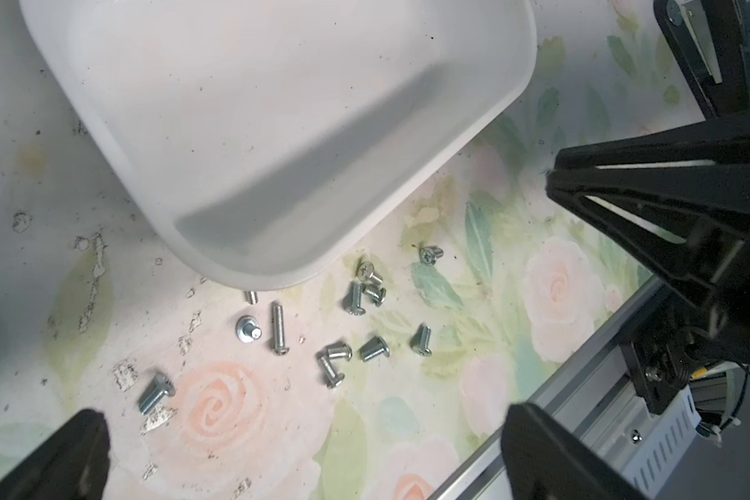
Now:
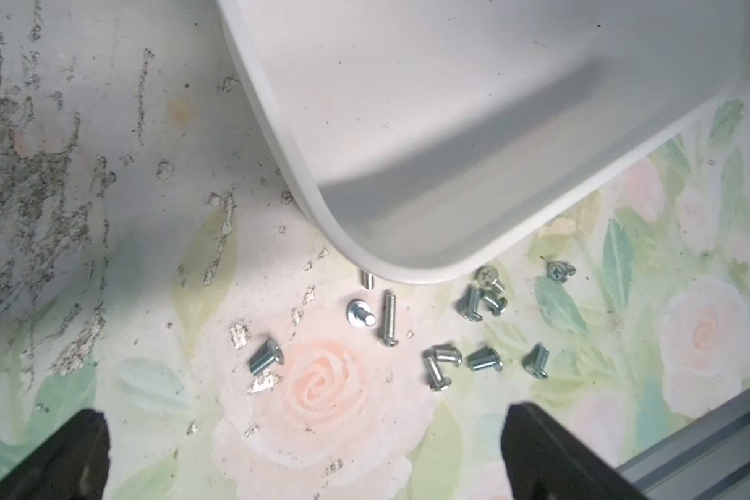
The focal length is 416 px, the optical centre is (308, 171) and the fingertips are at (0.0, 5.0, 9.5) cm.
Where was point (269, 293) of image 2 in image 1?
[152, 328]
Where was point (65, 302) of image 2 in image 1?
out of view
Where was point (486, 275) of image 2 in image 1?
[364, 270]
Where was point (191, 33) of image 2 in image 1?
[37, 80]
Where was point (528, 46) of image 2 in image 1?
[374, 60]
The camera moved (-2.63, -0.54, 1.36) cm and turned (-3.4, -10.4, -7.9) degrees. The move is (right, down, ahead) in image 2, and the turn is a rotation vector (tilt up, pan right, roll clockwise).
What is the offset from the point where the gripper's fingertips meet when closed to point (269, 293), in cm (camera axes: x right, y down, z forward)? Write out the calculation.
Same point in image 1: (152, 328)
Lens distortion: small
Corrected for the turn = (152, 328) rotated by (3.4, 10.4, 7.9) degrees = (219, 277)
Shift in x = 219 - 269 = -50 px
Pixels from centre = 219 - 308 = -89 px
Depth = (focal length * move right - pixels from centre * move ahead) / shift = (416 * (-2.63) - (-89) * 1.36) / (-50) = (-1094.08 - (-121.04)) / (-50) = -973.04 / (-50) = 19.5 cm
Right of the camera ~ -1.8 cm
Down from the camera ~ 5.3 cm
Offset = (right, down, depth) - fingertips = (-1.8, 5.3, 19.5) - (0.0, 5.0, 9.5) = (-1.8, 0.3, 10.0) cm
Between the fingers? no
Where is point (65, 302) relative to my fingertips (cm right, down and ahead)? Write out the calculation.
Same point in image 1: out of view, so can't triangulate
Depth by eye ~ 17.3 cm
Right of the camera ~ -10.1 cm
Down from the camera ~ 5.1 cm
Offset = (right, down, depth) - fingertips = (-10.1, 5.1, 17.3) - (0.0, 5.0, 9.5) = (-10.1, 0.1, 7.8) cm
Between the fingers? no
